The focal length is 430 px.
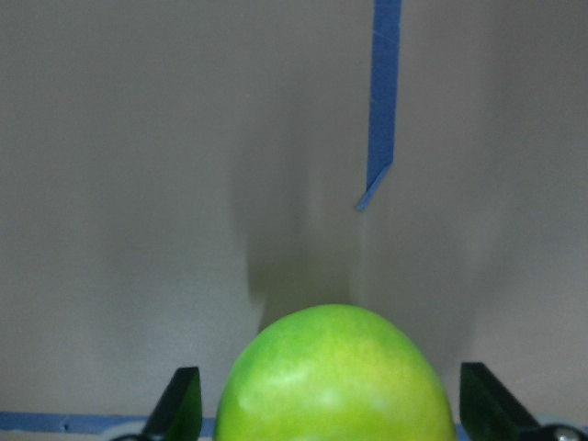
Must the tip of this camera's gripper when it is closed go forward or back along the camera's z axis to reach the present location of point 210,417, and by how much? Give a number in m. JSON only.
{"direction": "forward", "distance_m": 0.028}

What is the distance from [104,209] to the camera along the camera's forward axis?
171mm

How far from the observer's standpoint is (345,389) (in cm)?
13.2

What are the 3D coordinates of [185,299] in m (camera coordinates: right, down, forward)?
(-0.046, 0.033, 0.177)

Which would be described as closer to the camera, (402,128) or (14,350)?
(402,128)

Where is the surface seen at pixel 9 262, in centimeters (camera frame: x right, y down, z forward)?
(-11.9, 1.7, 17.7)

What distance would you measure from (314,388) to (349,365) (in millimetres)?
13

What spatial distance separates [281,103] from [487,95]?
0.07 meters

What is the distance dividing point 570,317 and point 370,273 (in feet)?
0.27

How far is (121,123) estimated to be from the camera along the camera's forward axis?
0.16 meters

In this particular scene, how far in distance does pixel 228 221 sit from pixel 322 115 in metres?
0.06

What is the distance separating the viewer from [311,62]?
156 millimetres

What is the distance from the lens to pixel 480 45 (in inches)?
6.01

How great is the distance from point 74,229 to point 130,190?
2.9cm

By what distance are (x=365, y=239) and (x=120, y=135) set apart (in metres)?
0.10

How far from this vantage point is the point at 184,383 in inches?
5.20

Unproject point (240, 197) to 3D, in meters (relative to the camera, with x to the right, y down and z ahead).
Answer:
(-0.022, -0.009, 0.168)

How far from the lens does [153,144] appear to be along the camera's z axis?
165 mm

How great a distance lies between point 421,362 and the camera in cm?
15.1

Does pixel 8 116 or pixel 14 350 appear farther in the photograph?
pixel 14 350

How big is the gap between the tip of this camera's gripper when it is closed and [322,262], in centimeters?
4.2

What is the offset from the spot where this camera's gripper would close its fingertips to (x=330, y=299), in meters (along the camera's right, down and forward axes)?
(0.002, -0.026, 0.014)

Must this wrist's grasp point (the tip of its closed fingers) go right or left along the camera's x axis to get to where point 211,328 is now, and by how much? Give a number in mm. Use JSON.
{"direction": "left", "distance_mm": 47}

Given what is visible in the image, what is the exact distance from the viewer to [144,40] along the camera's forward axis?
0.515 feet
